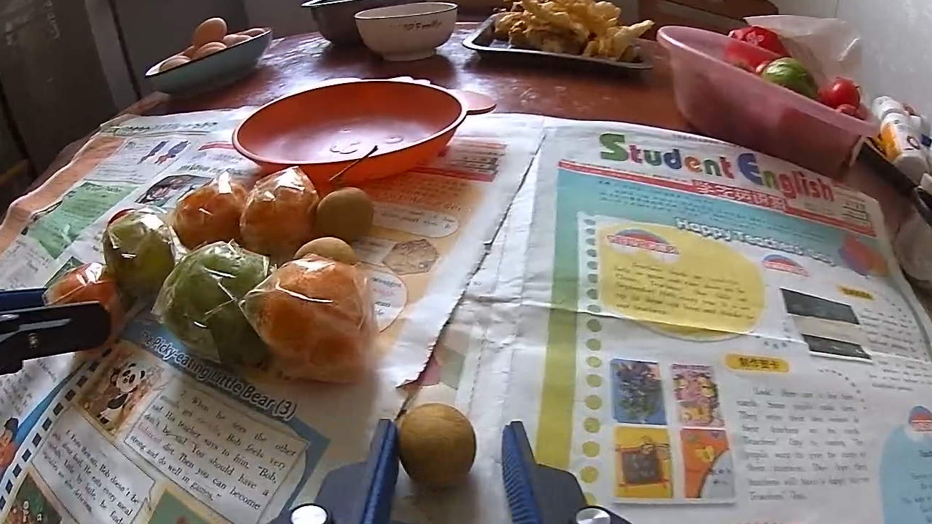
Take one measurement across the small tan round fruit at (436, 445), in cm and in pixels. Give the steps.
Physical size ≈ 2.5 cm
Edge pixels: (434, 402), (440, 490)
Size in the image = √((440 − 434)² + (490 − 402)²) = 88 px
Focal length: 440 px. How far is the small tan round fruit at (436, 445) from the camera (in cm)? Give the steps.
Distance from the camera = focal length × physical size / size in the image = 440 × 2.5 / 88 = 12.5 cm
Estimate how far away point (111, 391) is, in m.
0.147
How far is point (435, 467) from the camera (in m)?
0.114
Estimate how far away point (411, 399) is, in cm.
14.4
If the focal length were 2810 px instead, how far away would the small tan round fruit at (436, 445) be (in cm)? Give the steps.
Distance from the camera = focal length × physical size / size in the image = 2810 × 2.5 / 88 = 79.8 cm
